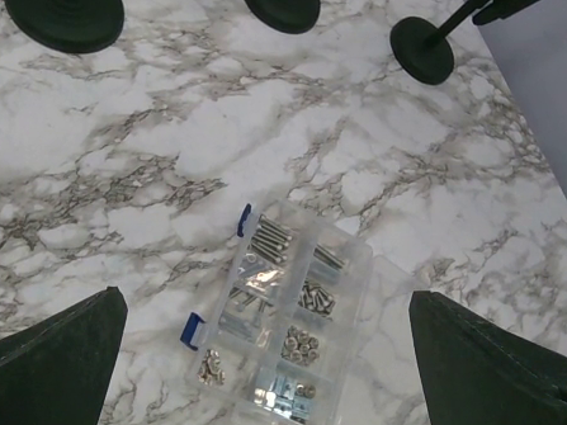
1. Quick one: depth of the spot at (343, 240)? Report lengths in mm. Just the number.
559
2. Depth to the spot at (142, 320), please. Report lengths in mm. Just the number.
434
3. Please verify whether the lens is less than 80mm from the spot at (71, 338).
No
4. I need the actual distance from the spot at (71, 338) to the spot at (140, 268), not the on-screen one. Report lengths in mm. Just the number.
348
